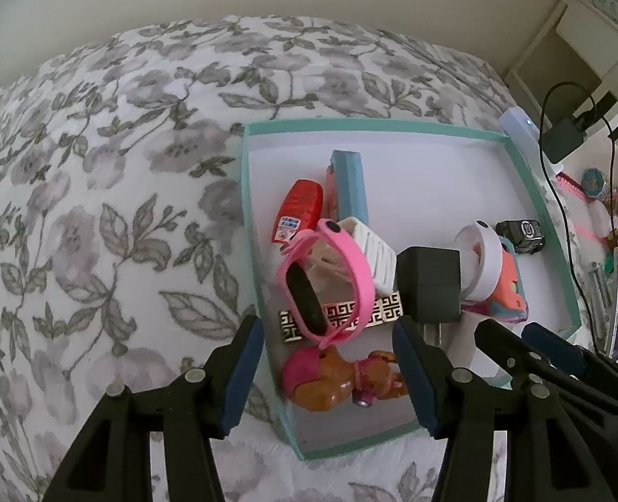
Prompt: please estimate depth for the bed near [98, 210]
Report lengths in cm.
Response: 18.6 centimetres

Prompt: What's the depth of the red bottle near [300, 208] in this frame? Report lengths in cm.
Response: 18.4 centimetres

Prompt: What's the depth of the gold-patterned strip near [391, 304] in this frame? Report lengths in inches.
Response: 6.8 inches

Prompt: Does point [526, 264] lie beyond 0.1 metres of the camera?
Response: yes

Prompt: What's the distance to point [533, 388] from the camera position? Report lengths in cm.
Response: 5.8 centimetres

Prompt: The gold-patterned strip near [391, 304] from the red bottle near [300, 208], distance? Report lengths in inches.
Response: 3.4 inches

